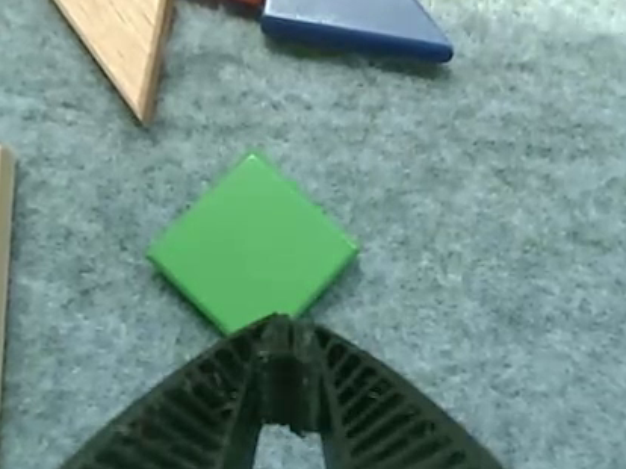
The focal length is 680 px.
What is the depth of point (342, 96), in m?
0.174
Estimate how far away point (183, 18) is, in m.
0.175
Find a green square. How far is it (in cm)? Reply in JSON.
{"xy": [253, 242], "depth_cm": 15.7}
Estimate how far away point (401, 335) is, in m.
0.165
